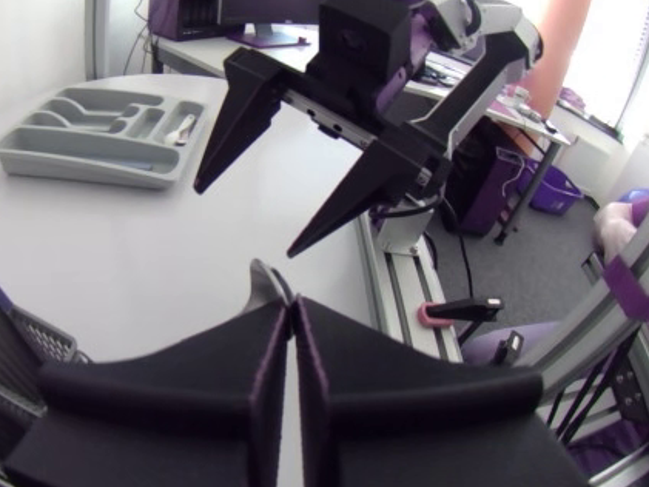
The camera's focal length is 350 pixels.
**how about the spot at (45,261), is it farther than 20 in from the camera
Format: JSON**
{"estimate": false}

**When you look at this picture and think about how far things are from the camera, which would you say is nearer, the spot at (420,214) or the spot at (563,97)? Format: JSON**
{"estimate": "spot at (420,214)"}

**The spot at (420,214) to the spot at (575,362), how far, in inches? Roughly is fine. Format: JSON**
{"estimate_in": 11}

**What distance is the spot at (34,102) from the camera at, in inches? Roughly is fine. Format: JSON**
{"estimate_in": 23}

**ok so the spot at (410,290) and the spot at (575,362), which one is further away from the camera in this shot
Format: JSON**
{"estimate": "spot at (410,290)"}

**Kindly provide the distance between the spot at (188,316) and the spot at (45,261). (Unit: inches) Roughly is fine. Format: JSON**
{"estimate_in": 8}

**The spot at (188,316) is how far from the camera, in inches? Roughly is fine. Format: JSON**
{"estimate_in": 14}

